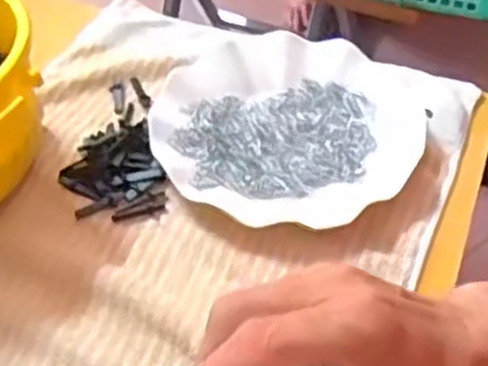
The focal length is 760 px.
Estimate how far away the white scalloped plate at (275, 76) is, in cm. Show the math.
Edge pixels: (148, 128), (428, 128)
True span ≈ 19.5 cm
Span in the image = 428 − 148 = 280 px
Depth = focal length × true span / span in the image = 760 × 19.5 / 280 = 52.9 cm
